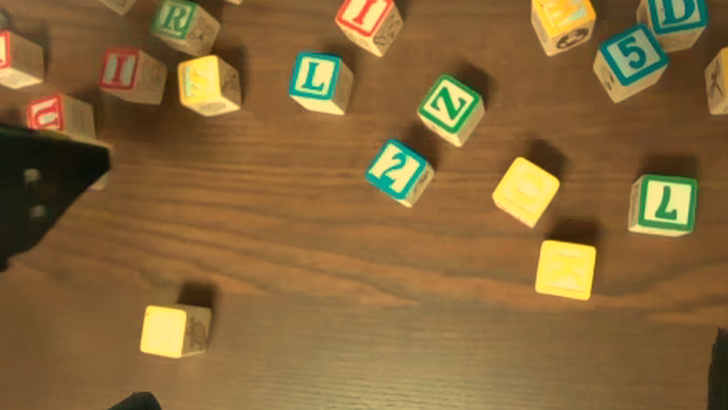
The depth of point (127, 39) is forty-four centimetres.
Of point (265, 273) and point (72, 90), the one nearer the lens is point (265, 273).
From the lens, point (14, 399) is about forty-three centimetres away.
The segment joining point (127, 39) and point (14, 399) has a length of twenty-nine centimetres.
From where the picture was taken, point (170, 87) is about forty-two centimetres away.
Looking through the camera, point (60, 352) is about forty-two centimetres away.
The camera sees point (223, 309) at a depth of thirty-nine centimetres.
